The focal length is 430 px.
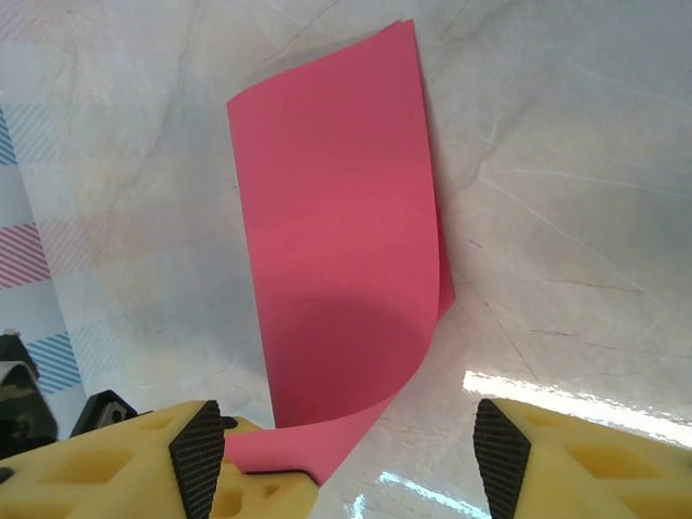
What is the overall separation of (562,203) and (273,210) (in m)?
0.123

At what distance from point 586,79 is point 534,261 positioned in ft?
0.168

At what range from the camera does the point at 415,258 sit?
154 millimetres

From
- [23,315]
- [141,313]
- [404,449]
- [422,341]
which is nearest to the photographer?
[422,341]

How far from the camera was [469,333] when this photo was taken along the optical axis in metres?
0.150

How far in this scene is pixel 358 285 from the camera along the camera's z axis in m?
0.173

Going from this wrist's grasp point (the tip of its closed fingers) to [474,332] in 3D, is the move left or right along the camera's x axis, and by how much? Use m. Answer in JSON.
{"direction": "right", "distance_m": 0.045}

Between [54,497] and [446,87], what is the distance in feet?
0.449

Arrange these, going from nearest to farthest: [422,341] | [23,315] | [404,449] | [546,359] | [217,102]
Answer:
[546,359], [422,341], [404,449], [217,102], [23,315]

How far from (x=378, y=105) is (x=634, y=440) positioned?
0.123 metres

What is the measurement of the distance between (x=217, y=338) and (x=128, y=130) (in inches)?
6.46

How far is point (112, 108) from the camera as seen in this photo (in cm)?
31.3

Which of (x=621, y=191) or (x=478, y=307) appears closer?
(x=621, y=191)

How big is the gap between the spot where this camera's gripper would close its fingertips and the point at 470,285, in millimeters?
73

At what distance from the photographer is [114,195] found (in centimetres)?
35.4

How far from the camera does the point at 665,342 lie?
110mm

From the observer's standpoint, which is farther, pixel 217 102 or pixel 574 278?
pixel 217 102

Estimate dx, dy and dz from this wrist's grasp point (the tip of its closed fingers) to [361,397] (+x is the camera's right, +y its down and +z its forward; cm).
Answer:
(0.7, 2.3, 8.9)

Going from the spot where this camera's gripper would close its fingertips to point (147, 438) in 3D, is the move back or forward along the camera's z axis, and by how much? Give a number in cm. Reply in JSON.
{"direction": "back", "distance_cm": 2.1}

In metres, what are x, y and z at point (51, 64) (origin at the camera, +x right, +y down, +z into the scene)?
(-0.265, -0.180, 0.385)

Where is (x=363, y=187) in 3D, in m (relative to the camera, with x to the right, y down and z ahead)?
(0.009, -0.028, 0.162)

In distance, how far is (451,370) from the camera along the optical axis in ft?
0.523

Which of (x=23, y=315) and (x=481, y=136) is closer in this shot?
(x=481, y=136)

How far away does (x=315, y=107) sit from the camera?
0.170m

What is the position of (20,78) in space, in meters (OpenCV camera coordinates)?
(-0.356, -0.203, 0.467)

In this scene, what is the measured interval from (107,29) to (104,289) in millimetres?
254

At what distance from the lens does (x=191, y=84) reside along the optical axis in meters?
0.233
